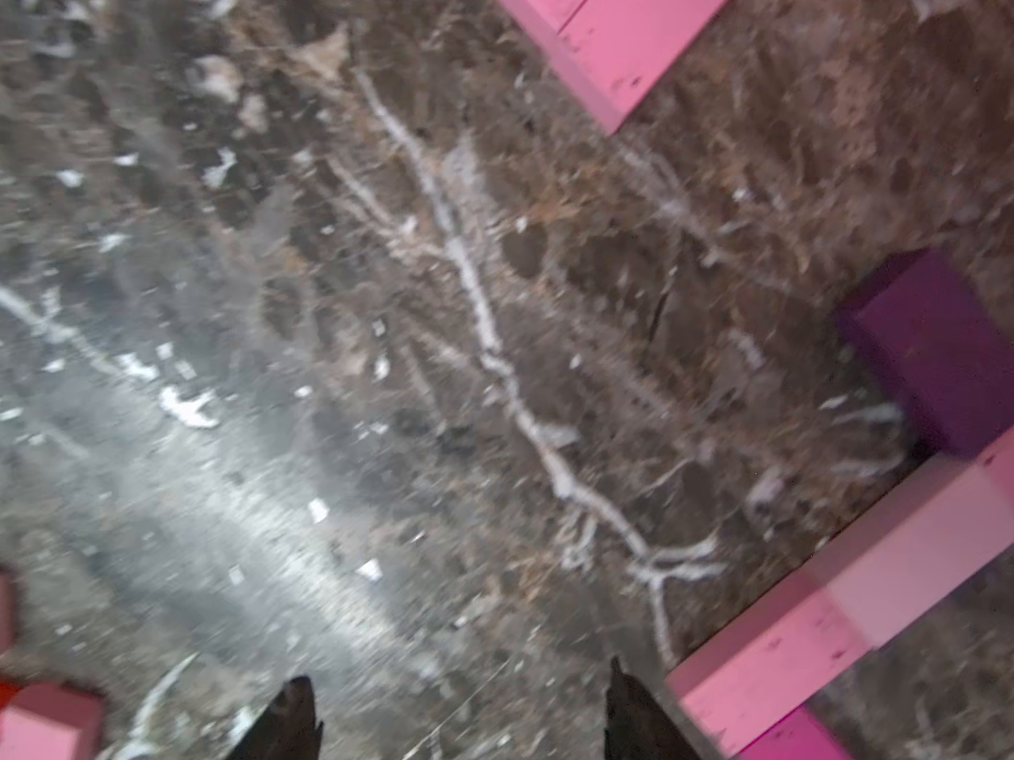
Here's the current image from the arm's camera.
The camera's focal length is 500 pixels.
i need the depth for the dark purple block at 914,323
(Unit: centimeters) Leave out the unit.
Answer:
15.2
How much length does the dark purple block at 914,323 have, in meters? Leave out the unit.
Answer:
0.063
